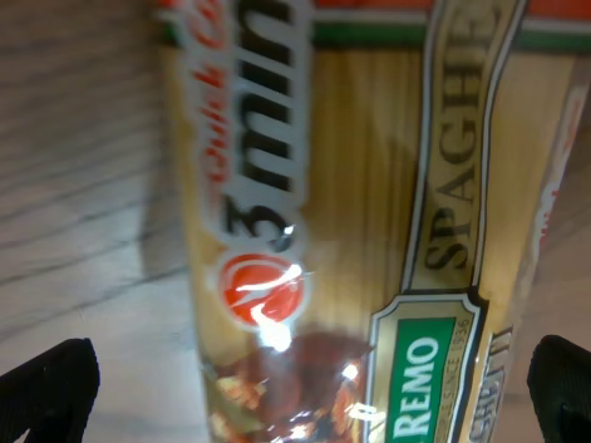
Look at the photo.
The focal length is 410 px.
**Say how the jaws should travel, in their own frame, to arrive at the pasta packet. Report lengths in cm. Digits only. Use signs: + is right and up and forward.**
+1.0, +6.0, -0.4

